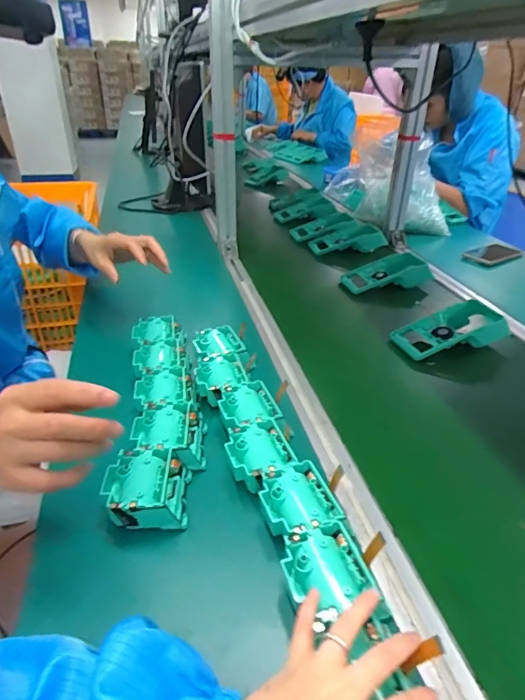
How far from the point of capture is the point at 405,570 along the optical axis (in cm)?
40.4

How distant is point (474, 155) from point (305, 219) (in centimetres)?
65.0

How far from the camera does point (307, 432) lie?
54.3cm

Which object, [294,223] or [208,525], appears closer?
[208,525]

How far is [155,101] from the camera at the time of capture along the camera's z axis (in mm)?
2030

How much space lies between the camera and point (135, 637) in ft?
0.865

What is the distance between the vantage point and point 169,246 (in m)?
1.228

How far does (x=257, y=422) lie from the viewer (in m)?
0.510

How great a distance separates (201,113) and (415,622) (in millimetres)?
1141

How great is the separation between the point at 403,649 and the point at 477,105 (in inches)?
65.20

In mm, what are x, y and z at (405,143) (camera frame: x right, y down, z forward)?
(337, -487, 1055)

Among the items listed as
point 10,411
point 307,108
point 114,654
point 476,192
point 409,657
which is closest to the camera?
point 114,654

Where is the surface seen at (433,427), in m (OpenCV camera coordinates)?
(0.282, 0.127, 0.741)

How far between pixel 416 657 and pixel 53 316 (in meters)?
1.170

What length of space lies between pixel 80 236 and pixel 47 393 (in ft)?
1.705

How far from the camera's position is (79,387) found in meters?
0.361

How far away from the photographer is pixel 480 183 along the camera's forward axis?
1454mm

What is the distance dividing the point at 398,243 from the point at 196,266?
52.4cm

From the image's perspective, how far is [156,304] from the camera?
86.9 centimetres

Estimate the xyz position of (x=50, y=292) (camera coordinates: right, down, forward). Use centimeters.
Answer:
(-55.8, -15.0, 118.1)

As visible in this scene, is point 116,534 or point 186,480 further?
point 186,480

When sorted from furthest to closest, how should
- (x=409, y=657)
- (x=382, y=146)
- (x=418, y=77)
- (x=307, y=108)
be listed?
(x=307, y=108), (x=382, y=146), (x=418, y=77), (x=409, y=657)

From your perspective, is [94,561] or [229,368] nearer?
[94,561]
